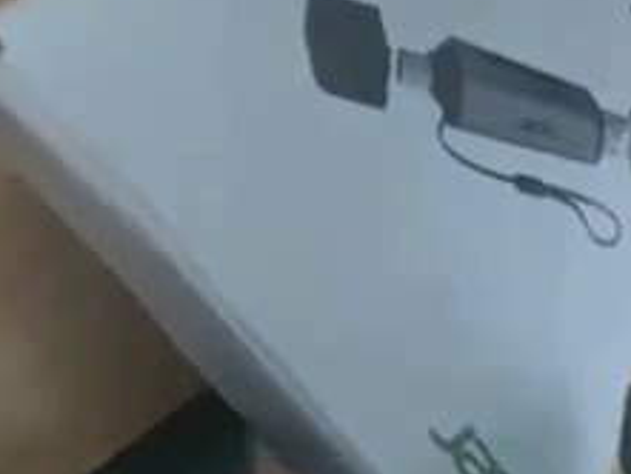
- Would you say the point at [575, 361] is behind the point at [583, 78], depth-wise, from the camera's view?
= no
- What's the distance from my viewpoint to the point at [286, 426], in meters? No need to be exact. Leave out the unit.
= 0.09
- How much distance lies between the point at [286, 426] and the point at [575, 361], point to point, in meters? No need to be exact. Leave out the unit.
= 0.04
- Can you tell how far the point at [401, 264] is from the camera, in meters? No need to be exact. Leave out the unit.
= 0.10
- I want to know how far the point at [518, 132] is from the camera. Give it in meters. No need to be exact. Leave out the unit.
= 0.12
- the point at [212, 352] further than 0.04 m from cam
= yes
